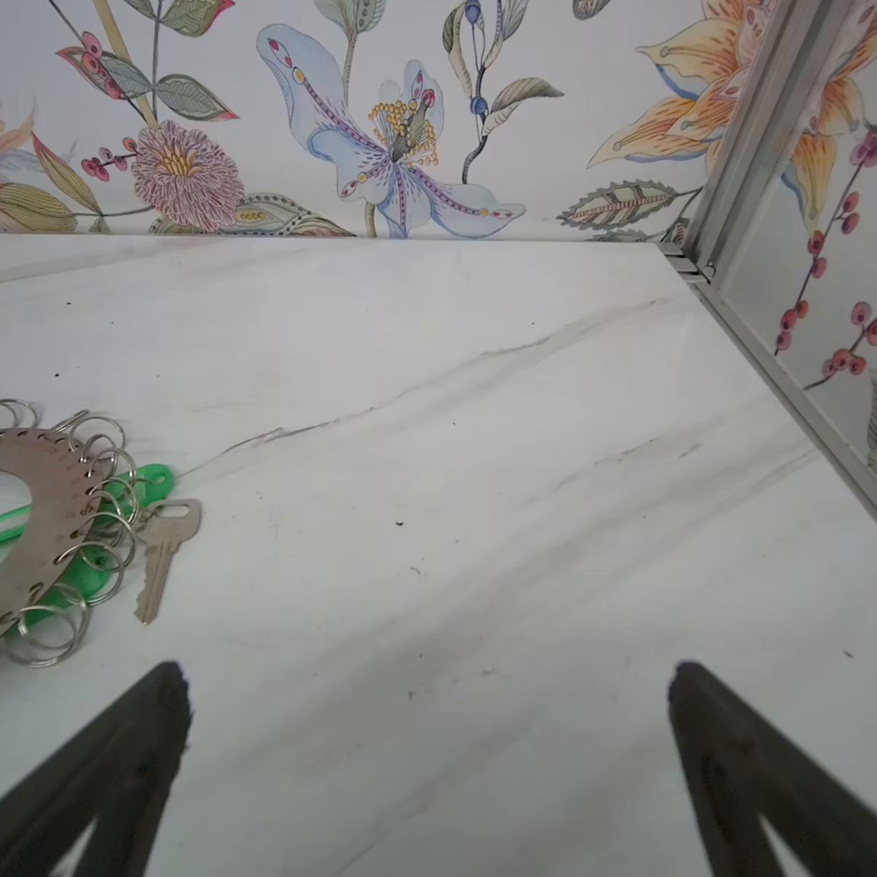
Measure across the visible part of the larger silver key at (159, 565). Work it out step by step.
Physical size ≈ 5.2 cm
Edges: (144, 623), (178, 499)
Size in the image = sqrt((178 - 144)^2 + (623 - 499)^2) = 129 px
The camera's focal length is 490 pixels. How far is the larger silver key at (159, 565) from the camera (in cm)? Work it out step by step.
Distance = focal length * physical size / size in the image = 490 * 5.2 / 129 = 19.8 cm
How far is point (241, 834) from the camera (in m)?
0.144
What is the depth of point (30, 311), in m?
0.324
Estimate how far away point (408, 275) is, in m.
0.374
